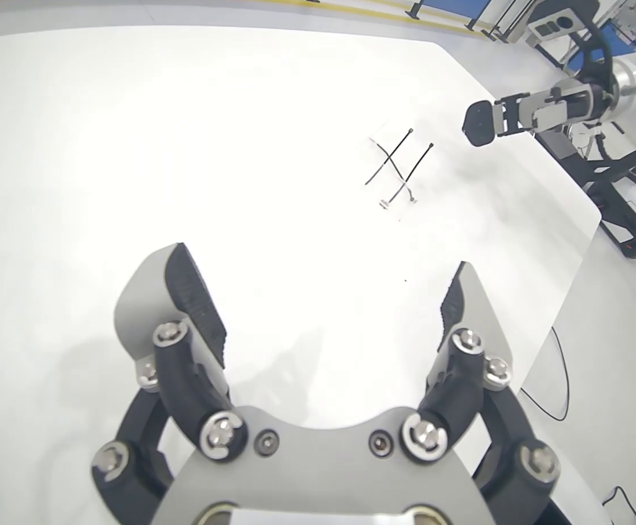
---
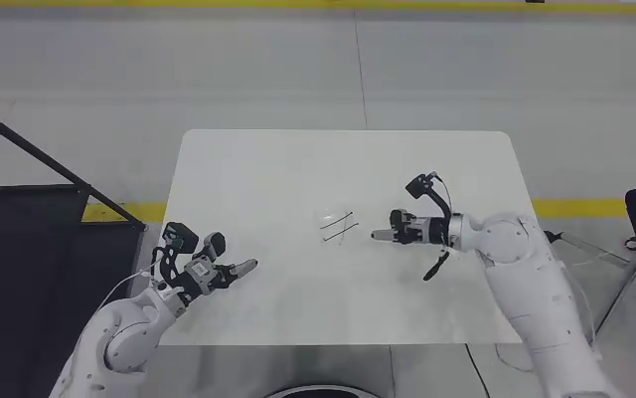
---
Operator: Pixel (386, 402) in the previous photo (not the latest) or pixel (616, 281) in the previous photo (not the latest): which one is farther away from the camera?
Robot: pixel (616, 281) in the previous photo (not the latest)
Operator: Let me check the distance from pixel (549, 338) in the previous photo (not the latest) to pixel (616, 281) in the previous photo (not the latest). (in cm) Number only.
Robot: 99.7
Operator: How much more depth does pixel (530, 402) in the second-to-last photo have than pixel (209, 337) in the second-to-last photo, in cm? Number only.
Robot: 93.0
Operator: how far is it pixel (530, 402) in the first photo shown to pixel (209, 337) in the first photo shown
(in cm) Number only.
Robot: 137.0
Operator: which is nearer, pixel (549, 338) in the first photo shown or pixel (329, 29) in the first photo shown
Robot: pixel (549, 338) in the first photo shown
